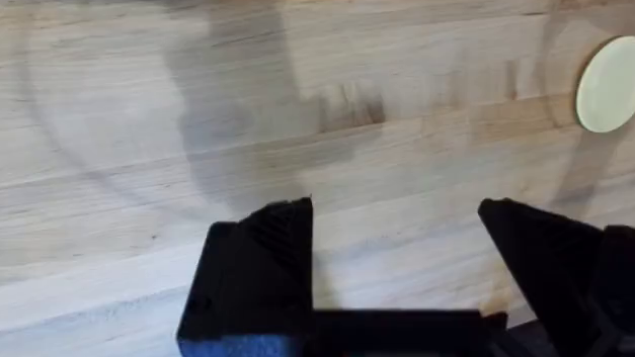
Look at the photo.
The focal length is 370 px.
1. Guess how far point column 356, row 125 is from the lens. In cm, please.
It's about 38.1 cm away.
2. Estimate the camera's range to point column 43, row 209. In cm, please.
I'd say 32.0 cm.
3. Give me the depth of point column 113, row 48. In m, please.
Point column 113, row 48 sits about 0.295 m away.
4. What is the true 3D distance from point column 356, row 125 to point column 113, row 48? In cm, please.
Somewhere around 22.8 cm.
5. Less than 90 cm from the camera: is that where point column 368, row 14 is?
yes
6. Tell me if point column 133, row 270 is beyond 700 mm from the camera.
no
